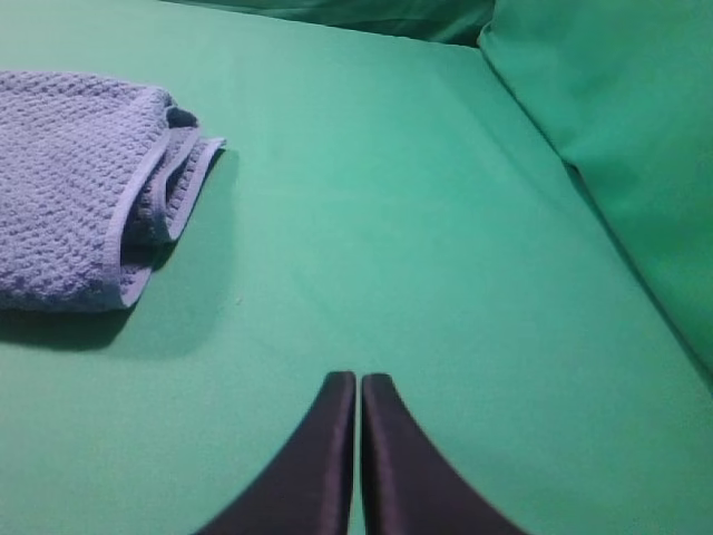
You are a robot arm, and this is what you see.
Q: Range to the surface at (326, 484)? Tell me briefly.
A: The camera sees the surface at (326, 484) at a depth of 7.6 cm.
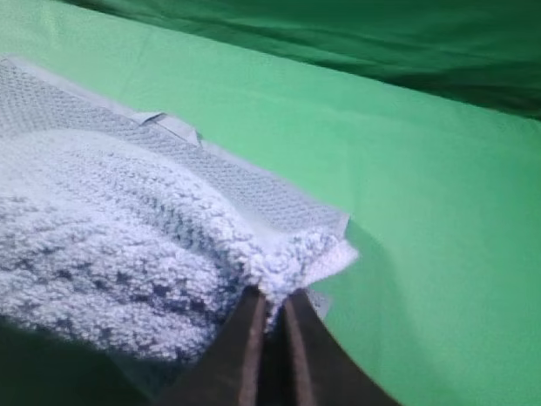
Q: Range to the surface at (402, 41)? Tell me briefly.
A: The camera sees the surface at (402, 41) at a depth of 45.3 cm.
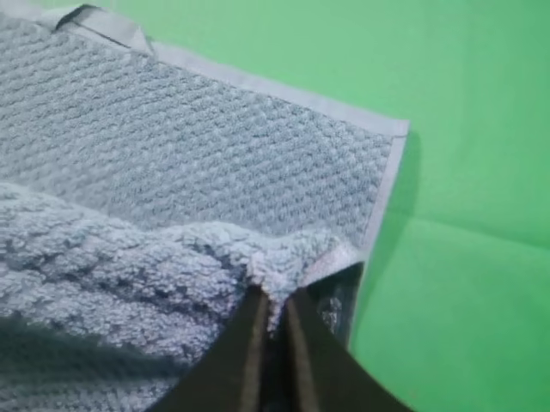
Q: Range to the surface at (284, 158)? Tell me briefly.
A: The camera sees the surface at (284, 158) at a depth of 24.7 cm.
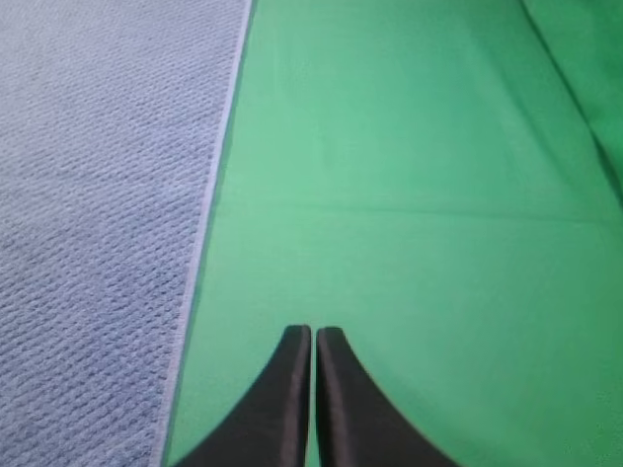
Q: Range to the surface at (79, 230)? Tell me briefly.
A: The camera sees the surface at (79, 230) at a depth of 37.5 cm.
